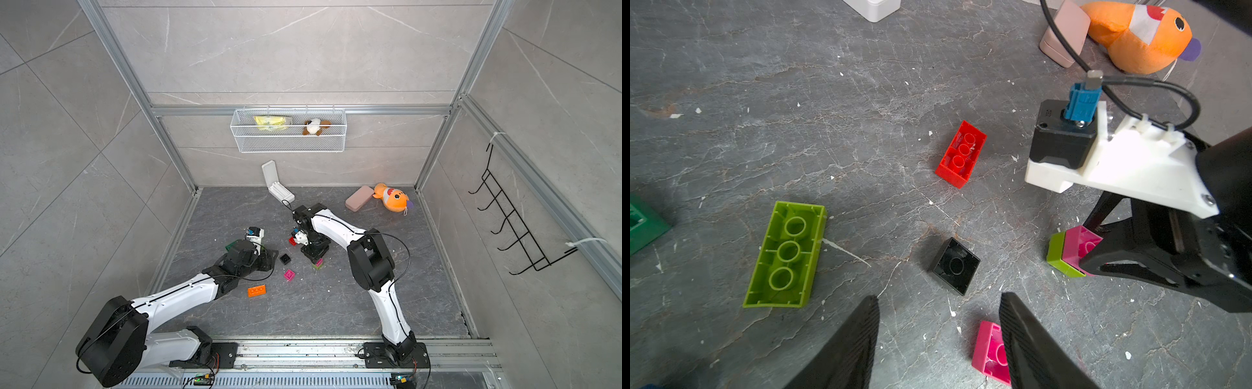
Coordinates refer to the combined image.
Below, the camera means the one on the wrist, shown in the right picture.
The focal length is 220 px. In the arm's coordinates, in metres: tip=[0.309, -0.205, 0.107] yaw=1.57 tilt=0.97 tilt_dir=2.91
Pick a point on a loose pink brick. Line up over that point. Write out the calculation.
Loose pink brick: pixel (988, 354)
Where the gripper would land: (905, 306)
Error right in the picture ≈ 0.064 m
Error up in the picture ≈ -0.031 m
Picture right, in the arm's axes = (cos(yaw), sin(yaw)) = (cos(1.57), sin(1.57)) = (0.001, 1.000)
Picture up, in the arm's axes = (-sin(yaw), cos(yaw)) = (-1.000, 0.001)
Move = error right · picture right + error up · picture up = 0.064 · (0.001, 1.000) + (-0.031) · (-1.000, 0.001) = (0.031, 0.064) m
New position = tip + move = (0.309, -0.205) + (0.031, 0.064) = (0.340, -0.141) m
Length of the move = √(0.031² + 0.064²) = 0.071 m
Lined up before the move (within 0.02 m)? 0.071 ≥ 0.02, so no
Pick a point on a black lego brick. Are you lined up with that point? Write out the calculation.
Black lego brick: pixel (956, 266)
Where the gripper would land: (905, 306)
Error right in the picture ≈ 0.038 m
Error up in the picture ≈ 0.028 m
Picture right, in the arm's axes = (cos(yaw), sin(yaw)) = (cos(1.57), sin(1.57)) = (0.001, 1.000)
Picture up, in the arm's axes = (-sin(yaw), cos(yaw)) = (-1.000, 0.001)
Move = error right · picture right + error up · picture up = 0.038 · (0.001, 1.000) + 0.028 · (-1.000, 0.001) = (-0.028, 0.038) m
New position = tip + move = (0.309, -0.205) + (-0.028, 0.038) = (0.281, -0.167) m
Length of the move = √((-0.028)² + 0.038²) = 0.047 m
Lined up (within 0.02 m)? 0.047 ≥ 0.02, so no
